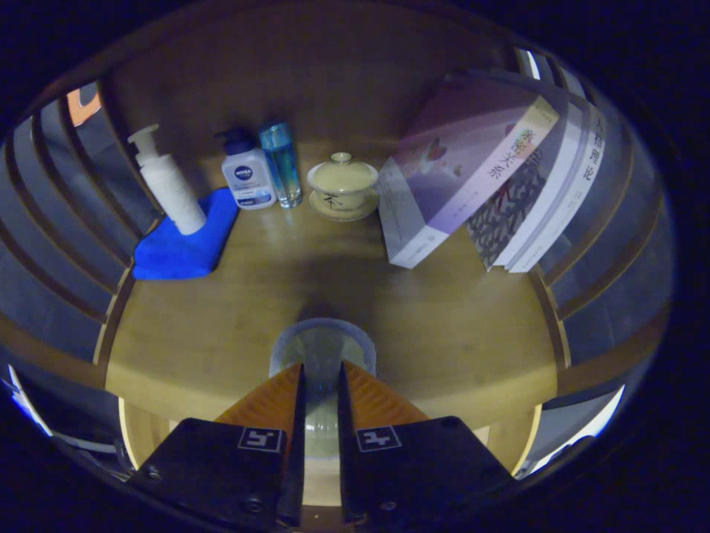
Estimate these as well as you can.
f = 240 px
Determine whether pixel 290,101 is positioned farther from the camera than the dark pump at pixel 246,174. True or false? false
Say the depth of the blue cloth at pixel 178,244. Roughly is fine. Approximately 23 cm.
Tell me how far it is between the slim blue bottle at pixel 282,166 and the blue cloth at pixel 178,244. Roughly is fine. Looks like 17 cm.
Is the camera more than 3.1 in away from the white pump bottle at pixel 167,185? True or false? true
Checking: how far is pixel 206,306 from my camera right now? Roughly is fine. Estimated at 21 cm.
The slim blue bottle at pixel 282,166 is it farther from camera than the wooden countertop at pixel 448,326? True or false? true
